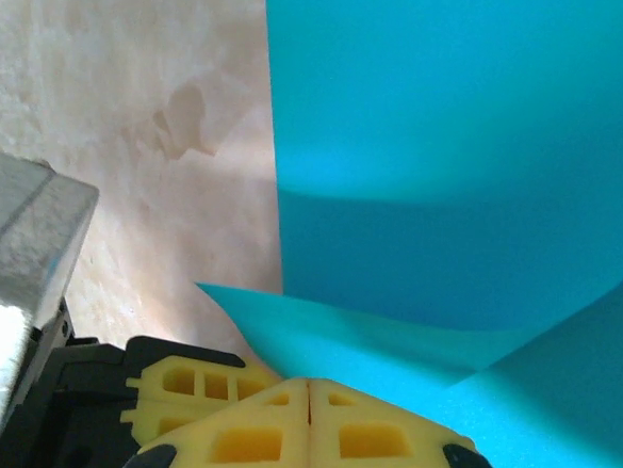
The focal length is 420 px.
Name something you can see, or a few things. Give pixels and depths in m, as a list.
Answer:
- grey metallic block [12,259]: 0.067 m
- sheet [443,142]: 0.093 m

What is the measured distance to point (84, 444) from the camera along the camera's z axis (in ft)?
0.336

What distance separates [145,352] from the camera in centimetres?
12.9

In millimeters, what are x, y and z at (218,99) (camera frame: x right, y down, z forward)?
(-32, -47, 146)

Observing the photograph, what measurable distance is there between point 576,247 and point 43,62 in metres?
0.311

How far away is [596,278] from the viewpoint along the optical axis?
0.254ft

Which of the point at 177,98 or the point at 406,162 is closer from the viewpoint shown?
the point at 406,162

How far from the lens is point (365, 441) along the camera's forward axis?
0.071 meters

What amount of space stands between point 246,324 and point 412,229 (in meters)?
0.082

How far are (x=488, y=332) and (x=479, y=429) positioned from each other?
0.026m

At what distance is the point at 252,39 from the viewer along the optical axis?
128 mm

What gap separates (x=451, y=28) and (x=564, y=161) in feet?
0.116

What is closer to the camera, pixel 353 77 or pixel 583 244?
pixel 583 244

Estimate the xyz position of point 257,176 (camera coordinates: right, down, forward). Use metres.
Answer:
(-0.018, -0.019, 0.139)

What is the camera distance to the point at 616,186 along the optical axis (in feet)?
0.239

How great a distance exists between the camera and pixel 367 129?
106mm

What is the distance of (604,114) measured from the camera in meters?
0.072

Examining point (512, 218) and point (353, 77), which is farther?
point (353, 77)
